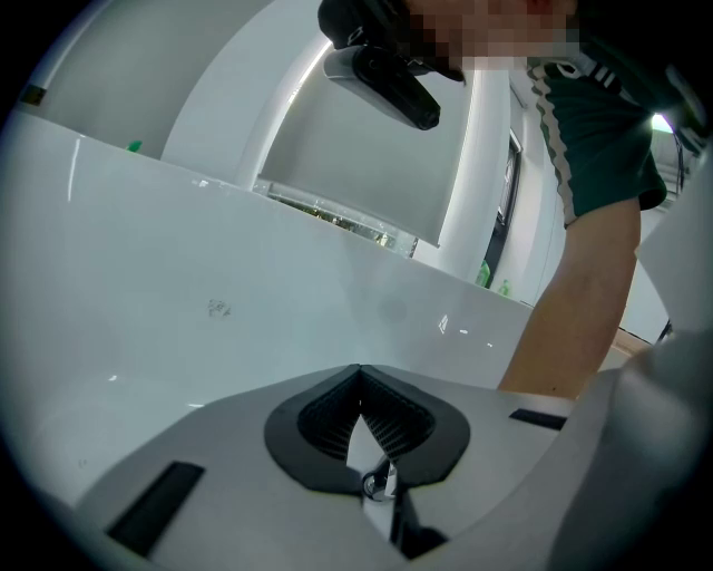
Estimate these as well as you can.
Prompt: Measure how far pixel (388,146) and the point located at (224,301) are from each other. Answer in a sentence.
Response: The vector from pixel (388,146) to the point located at (224,301) has a length of 67.2 centimeters.

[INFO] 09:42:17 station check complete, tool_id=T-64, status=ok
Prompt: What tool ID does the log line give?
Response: T-64

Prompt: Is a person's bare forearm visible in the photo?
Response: Yes, it is.

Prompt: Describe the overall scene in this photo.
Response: A wide-angle view looks past a pale gripper with black parts toward a glossy white surface. A person with a blurred face, wearing a green short-sleeved top with a pale stripe, leans in from the upper right with one arm reaching down. Behind them are white walls and a large grey panel, with some small green items in the background.

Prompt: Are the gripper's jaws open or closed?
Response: The gripper's jaws look closed, with their tips meeting.

